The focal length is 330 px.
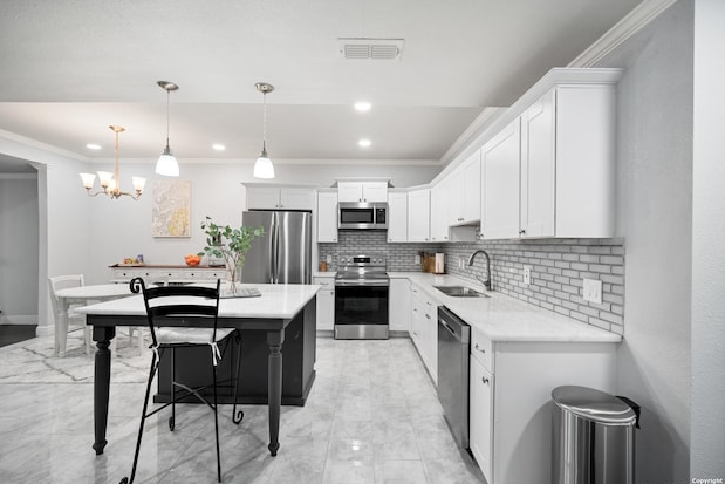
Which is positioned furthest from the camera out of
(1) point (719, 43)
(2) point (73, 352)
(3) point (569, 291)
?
(2) point (73, 352)

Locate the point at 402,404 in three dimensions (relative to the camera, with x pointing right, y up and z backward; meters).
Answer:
(0.34, -1.38, -2.81)

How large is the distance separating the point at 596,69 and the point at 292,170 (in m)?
4.54

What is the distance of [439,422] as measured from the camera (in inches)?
99.2

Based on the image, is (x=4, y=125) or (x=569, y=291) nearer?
(x=569, y=291)

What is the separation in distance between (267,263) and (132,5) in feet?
10.8

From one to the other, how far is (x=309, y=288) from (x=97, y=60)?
7.38 ft

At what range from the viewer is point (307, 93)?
2600 millimetres

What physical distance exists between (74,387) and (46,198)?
327 cm

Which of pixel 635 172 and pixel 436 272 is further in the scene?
pixel 436 272

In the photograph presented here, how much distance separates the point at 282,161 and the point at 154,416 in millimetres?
3963

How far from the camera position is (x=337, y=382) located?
3251 millimetres

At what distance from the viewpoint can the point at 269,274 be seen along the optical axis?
4622mm

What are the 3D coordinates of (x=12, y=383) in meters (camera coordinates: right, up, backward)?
(-3.34, -1.35, -3.22)

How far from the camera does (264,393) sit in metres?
2.80

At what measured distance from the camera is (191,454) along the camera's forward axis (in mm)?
2125

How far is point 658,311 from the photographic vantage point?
144 centimetres

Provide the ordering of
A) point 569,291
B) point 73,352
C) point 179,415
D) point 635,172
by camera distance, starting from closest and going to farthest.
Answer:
point 635,172 < point 569,291 < point 179,415 < point 73,352

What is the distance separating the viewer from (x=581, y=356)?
1684mm

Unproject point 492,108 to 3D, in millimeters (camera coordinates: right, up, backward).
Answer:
(1264, 1295, -3221)

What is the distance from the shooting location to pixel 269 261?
463 centimetres

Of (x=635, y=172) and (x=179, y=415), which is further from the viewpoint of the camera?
(x=179, y=415)

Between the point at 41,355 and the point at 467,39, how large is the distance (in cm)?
552
